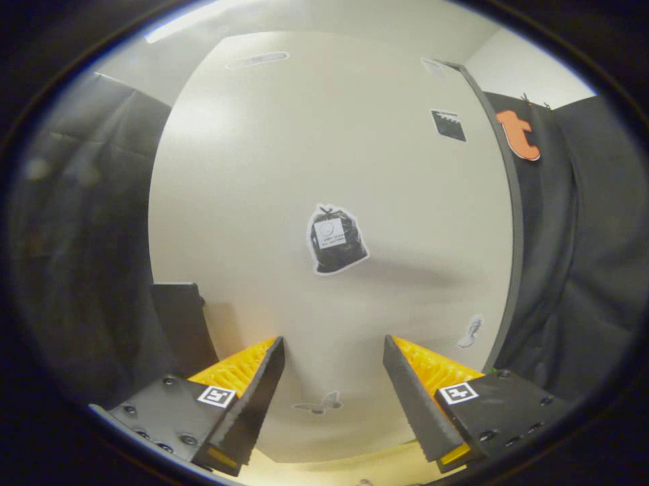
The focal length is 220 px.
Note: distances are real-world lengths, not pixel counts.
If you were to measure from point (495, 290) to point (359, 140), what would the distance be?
20.6 cm

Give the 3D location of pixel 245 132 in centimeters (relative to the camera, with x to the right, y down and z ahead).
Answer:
(-6.3, -9.9, 14.5)

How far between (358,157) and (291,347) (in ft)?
0.564

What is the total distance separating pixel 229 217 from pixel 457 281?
0.190m

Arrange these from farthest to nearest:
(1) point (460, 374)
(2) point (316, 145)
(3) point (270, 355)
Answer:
1. (2) point (316, 145)
2. (3) point (270, 355)
3. (1) point (460, 374)

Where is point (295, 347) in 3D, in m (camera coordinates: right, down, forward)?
(-0.023, 0.089, 0.148)

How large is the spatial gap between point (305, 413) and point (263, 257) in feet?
0.574

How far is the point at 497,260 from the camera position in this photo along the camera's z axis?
0.170 metres

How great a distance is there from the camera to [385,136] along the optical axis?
0.520 feet

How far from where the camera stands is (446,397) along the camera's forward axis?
55 millimetres

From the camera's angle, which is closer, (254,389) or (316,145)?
(254,389)

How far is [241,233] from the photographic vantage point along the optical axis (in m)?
0.145

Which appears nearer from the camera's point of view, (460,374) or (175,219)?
(460,374)

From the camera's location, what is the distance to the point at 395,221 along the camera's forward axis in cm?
15.8

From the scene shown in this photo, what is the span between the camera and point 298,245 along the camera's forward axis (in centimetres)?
15.0

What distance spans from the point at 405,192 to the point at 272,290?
0.129m

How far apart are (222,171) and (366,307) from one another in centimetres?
15.7

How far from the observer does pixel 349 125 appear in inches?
6.11

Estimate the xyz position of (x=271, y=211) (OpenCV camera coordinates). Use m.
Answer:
(-0.036, -0.025, 0.148)

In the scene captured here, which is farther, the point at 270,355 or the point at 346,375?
the point at 346,375

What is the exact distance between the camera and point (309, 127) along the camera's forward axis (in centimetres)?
15.1

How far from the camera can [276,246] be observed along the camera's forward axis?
0.148m

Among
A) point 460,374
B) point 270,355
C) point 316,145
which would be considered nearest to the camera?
point 460,374
